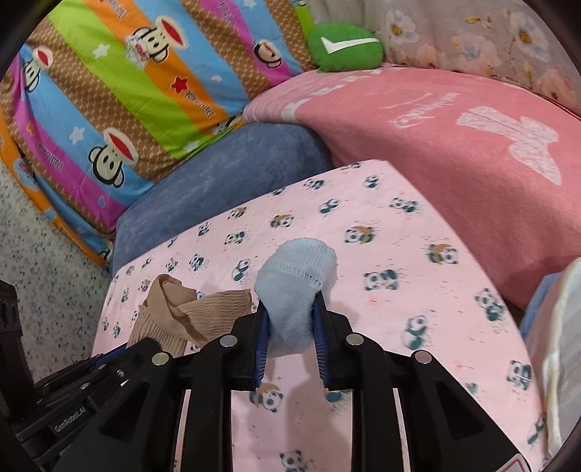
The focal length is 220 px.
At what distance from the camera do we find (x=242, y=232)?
1.107ft

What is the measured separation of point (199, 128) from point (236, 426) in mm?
886

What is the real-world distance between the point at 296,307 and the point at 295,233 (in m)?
0.193

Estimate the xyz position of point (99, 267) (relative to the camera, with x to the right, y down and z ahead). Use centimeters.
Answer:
(-74.4, 8.8, 63.2)

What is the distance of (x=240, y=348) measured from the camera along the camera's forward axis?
0.075 m

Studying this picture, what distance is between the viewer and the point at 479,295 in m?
0.157

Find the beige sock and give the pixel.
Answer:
(182, 313)

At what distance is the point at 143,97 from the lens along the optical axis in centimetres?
51.6

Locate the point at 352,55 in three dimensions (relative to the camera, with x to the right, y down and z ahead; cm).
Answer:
(26.7, -84.0, 70.9)

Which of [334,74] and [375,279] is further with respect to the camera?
[334,74]

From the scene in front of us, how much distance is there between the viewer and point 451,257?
19.4 cm

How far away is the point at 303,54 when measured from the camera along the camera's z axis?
0.768 m

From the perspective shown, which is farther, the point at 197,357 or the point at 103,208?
the point at 103,208

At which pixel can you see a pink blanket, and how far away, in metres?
[454, 153], 0.247 metres

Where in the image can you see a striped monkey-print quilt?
[119,90]

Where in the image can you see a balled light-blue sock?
(295, 276)

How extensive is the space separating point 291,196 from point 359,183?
0.109 meters

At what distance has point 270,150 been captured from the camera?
567 millimetres

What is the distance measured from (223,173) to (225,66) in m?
0.493

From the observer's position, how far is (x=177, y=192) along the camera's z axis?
23.65 inches

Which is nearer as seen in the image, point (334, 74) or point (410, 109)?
point (410, 109)
